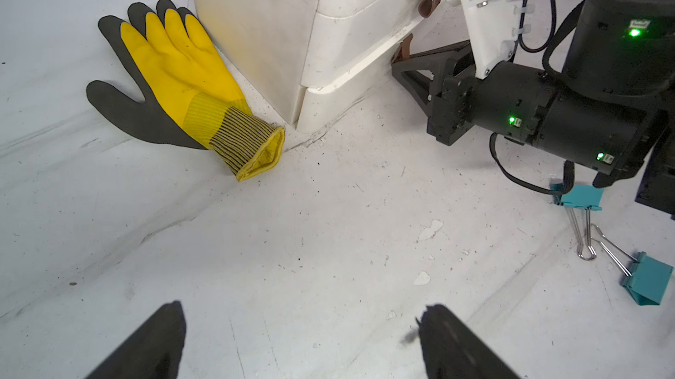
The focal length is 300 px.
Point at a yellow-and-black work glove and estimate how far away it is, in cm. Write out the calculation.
Position in the image: (166, 52)
Opposite edges: (134, 135), (223, 64)
Size in the image = √((223 − 134)² + (135 − 64)²) = 114 px
Actual size ≈ 11.3 cm
Depth = focal length × actual size / size in the image = 300 × 11.3 / 114 = 29.7 cm
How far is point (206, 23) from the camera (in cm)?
33.9
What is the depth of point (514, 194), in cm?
34.3
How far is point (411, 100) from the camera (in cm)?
36.9
